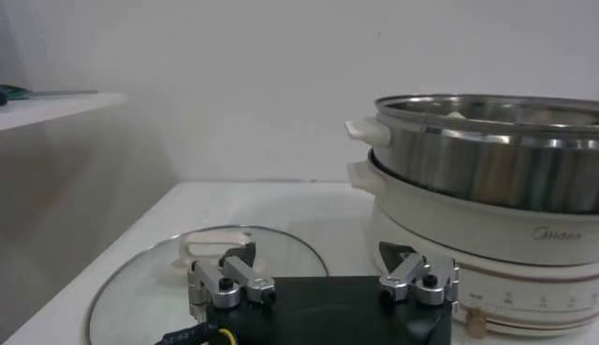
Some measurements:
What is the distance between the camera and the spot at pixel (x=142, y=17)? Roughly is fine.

0.62 meters

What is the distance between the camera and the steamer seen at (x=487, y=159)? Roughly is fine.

0.26 meters

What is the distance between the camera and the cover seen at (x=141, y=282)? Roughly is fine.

0.40 meters

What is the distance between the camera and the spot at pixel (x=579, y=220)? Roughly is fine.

0.25 meters

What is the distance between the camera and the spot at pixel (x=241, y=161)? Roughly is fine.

0.73 meters

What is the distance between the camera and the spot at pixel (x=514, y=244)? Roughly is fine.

0.27 meters

